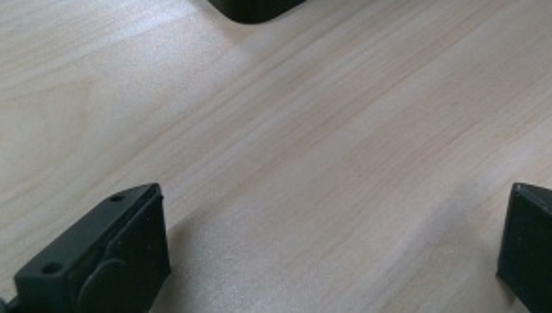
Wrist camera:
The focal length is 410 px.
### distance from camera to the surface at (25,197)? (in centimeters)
11.4

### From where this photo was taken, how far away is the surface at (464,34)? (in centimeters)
14.0

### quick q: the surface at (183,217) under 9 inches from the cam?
Yes

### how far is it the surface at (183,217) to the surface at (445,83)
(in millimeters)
90

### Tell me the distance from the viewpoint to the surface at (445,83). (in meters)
0.129

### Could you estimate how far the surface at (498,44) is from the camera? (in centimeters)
13.8

